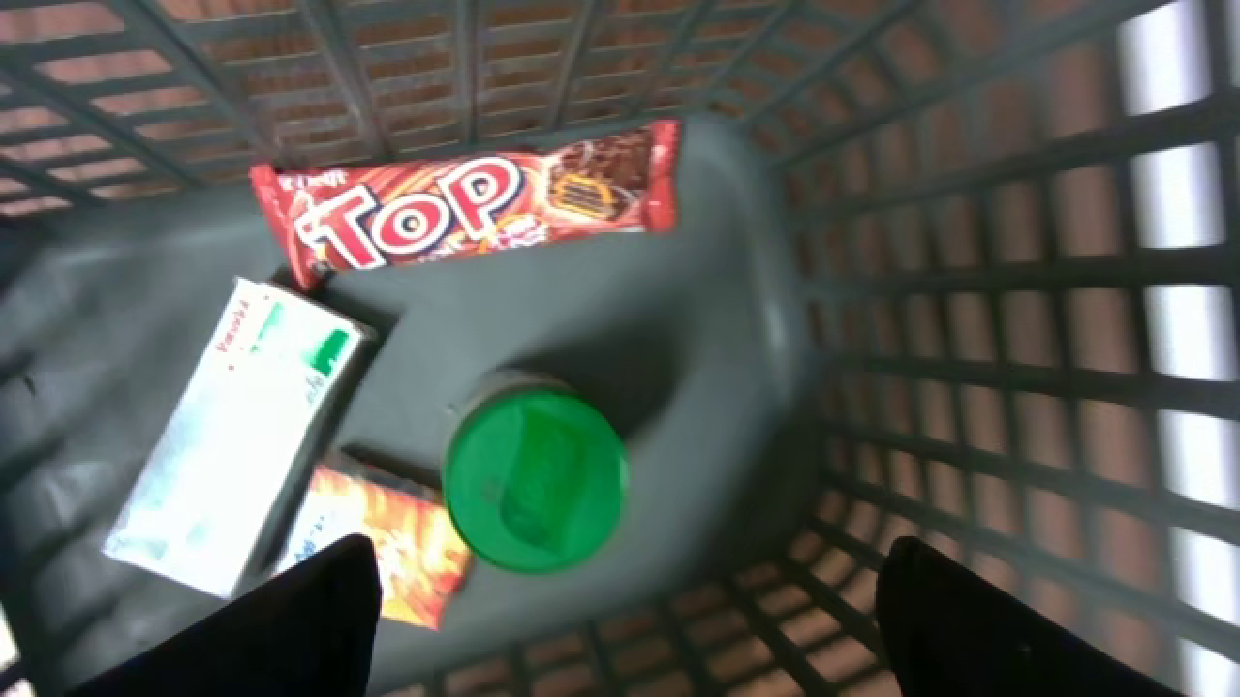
Please, the length of the white-and-green carton at [281, 349]? [m]
Answer: ~0.122 meters
Jaw opening for the white-and-green carton at [281, 349]? [m]
Answer: ~0.050 meters
Find the real distance, not the image one, between the white-and-green carton at [281, 349] and the red snack wrapper at [415, 212]. [m]
Answer: ~0.077 meters
